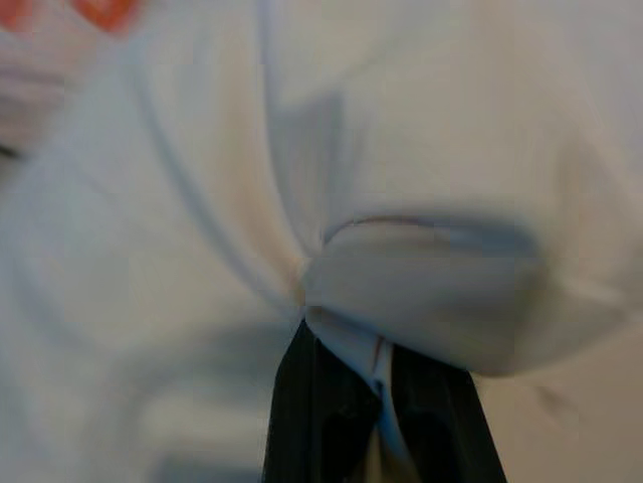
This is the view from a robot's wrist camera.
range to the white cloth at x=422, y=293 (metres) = 0.066
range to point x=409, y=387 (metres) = 0.063
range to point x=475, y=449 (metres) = 0.060
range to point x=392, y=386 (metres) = 0.066
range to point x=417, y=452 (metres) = 0.065
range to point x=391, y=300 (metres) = 0.066
